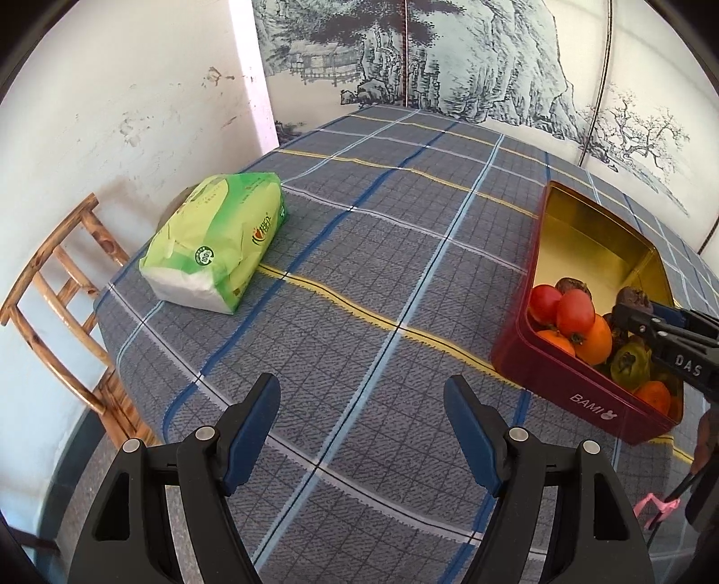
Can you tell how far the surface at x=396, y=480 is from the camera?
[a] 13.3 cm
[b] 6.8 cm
a
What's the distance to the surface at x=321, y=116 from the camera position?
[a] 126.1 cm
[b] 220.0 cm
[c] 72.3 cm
c
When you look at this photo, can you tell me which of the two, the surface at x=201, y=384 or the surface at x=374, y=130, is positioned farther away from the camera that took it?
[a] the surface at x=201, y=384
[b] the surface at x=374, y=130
b
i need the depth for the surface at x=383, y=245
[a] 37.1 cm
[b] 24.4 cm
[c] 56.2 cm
b
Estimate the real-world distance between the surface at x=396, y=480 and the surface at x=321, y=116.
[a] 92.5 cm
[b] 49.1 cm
a
